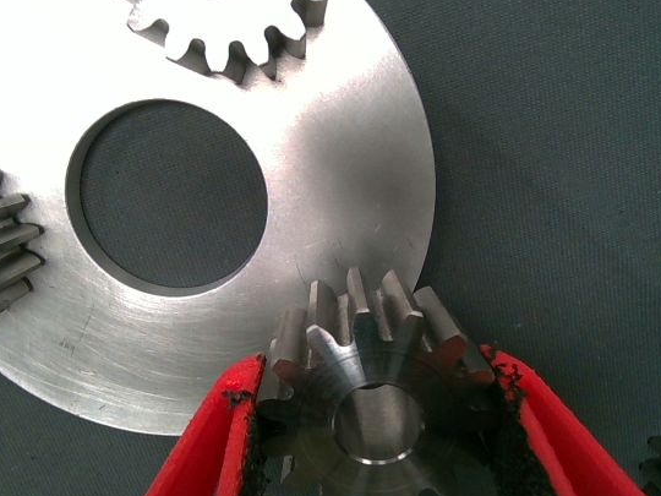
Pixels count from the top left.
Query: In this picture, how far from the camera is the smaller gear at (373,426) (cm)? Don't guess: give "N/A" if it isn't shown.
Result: 8.2 centimetres
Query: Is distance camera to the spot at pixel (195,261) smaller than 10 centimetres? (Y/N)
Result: N
